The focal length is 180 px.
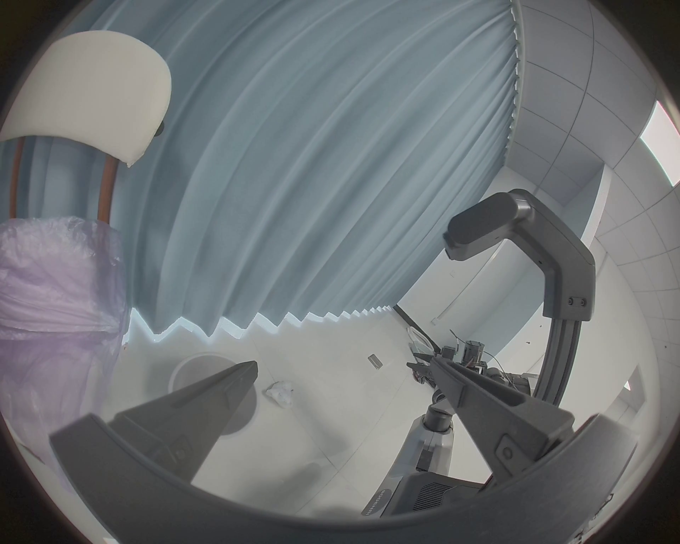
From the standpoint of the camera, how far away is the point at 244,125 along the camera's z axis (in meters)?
0.33

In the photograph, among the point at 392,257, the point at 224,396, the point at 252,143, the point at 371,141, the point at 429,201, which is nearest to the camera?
the point at 224,396

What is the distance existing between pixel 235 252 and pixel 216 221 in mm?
111

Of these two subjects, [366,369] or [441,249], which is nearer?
[366,369]

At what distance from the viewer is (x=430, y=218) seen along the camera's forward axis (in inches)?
52.82

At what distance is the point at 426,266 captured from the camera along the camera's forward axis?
2.31 metres

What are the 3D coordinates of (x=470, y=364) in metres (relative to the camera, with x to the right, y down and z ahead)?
(0.345, 0.243, 0.391)

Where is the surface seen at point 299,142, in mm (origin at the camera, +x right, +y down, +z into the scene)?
(-104, -332, 401)

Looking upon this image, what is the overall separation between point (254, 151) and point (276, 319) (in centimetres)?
79.0

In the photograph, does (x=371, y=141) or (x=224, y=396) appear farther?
(x=371, y=141)

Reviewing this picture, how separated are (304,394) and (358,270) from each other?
782 mm

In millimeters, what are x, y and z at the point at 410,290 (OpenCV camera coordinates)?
(1013, 262, 2534)

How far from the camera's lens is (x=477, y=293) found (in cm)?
207.3

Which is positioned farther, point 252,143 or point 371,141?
point 371,141

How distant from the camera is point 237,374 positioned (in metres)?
0.07

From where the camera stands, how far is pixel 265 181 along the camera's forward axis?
0.44m

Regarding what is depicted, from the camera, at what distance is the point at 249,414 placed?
0.36 m

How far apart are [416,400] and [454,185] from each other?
169.1cm

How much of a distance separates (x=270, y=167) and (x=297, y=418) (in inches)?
35.29

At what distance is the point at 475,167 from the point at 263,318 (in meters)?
2.00

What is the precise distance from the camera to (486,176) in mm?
1575

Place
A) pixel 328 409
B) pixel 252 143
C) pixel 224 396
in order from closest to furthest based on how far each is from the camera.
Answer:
1. pixel 224 396
2. pixel 252 143
3. pixel 328 409

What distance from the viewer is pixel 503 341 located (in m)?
1.43
